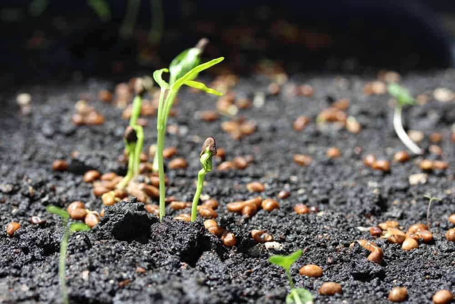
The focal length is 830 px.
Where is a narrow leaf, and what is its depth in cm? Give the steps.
Pixel: (202, 87)
Opposite edges: (185, 81), (222, 95)
Size in pixels = sqrt((222 - 185)^2 + (95 - 81)^2) = 40 px
True size ≈ 1.1 cm
Distance = focal length * true size / size in pixels = 830 * 1.1 / 40 = 22.8 cm
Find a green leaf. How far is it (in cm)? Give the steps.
Pixel: (195, 72)
Opposite edges: (170, 87), (223, 57)
Size in pixels = sqrt((223 - 170)^2 + (87 - 57)^2) = 61 px
True size ≈ 1.8 cm
Distance = focal length * true size / size in pixels = 830 * 1.8 / 61 = 24.5 cm
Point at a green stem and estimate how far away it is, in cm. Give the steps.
Pixel: (197, 193)
Opposite edges: (192, 221), (203, 168)
Size in pixels = sqrt((203 - 192)^2 + (221 - 168)^2) = 54 px
True size ≈ 1.7 cm
Distance = focal length * true size / size in pixels = 830 * 1.7 / 54 = 26.1 cm
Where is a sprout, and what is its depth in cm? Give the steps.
Pixel: (176, 80)
Opposite edges: (160, 220), (202, 39)
Size in pixels = sqrt((202 - 160)^2 + (220 - 39)^2) = 186 px
True size ≈ 5.7 cm
Distance = focal length * true size / size in pixels = 830 * 5.7 / 186 = 25.4 cm
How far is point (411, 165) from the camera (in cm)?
33.1
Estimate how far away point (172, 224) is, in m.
0.26
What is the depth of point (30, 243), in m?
0.26
